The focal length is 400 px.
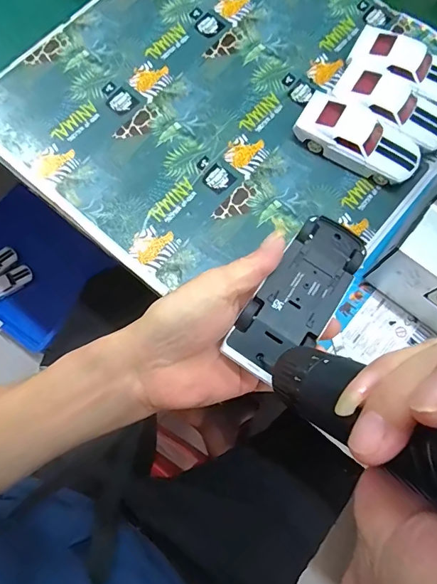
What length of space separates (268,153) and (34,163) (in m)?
0.249

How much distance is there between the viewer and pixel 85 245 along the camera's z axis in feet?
3.817

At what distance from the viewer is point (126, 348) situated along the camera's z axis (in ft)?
0.807

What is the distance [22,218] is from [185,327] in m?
1.073

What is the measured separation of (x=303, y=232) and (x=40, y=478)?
0.402m

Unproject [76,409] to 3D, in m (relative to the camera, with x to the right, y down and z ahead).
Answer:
(-0.093, 0.077, 0.260)

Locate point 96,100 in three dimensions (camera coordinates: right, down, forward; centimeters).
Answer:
(-13.5, -21.1, 45.3)

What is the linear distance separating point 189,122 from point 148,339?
29.7 centimetres

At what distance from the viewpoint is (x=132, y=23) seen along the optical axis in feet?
1.577

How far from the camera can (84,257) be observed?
116.5cm

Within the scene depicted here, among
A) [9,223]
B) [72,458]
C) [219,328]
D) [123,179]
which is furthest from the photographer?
[9,223]

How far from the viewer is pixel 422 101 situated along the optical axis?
0.429 meters

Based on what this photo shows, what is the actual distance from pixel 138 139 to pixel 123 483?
1.283ft

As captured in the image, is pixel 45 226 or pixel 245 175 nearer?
pixel 245 175

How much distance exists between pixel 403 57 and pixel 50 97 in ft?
1.262

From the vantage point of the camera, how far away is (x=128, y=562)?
0.389 meters

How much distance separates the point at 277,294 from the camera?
0.877ft

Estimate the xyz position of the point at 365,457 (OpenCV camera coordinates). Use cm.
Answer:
(4.5, 5.1, 12.1)

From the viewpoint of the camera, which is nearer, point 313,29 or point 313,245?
point 313,245

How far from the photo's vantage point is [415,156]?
417 mm

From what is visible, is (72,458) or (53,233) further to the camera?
(53,233)

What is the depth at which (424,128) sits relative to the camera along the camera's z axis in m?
0.427

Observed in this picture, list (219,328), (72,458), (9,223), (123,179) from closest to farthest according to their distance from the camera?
1. (219,328)
2. (123,179)
3. (72,458)
4. (9,223)
